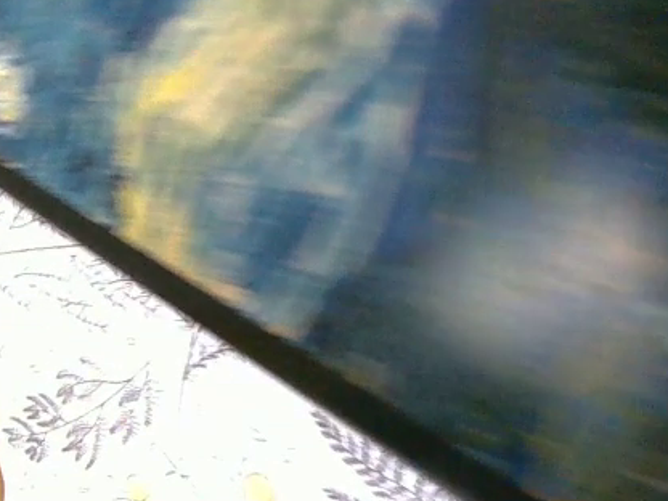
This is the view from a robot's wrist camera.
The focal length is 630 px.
Which is the more faraway one, point (146, 145) or point (0, 259)?
a: point (0, 259)
b: point (146, 145)
a
depth check: point (143, 408) beyond point (333, 479)?
a: No
b: Yes
b
How far is point (48, 325) from me, looking through this camera?
a: 22.8 centimetres
b: 11.3 centimetres
a
Point (0, 259) from point (146, 145), distance?
a: 4.7 centimetres
b: 7.7 centimetres
c: 20.6 centimetres
d: 12.6 centimetres
c
Under 10 centimetres from the camera, point (280, 180)?
a: No
b: Yes
b
Point (0, 215) — depth?
a: 23.3 centimetres
b: 10.9 centimetres
c: 50.0 centimetres
d: 107.3 centimetres
a
